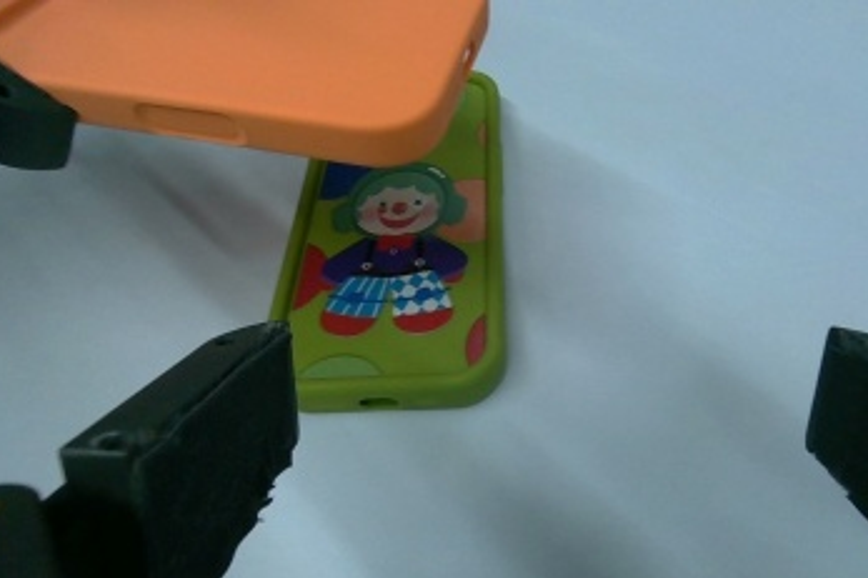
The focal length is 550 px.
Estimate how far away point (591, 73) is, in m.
0.251
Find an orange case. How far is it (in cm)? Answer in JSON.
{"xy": [236, 58], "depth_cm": 12.7}
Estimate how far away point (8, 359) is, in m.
0.189
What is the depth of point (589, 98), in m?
0.240
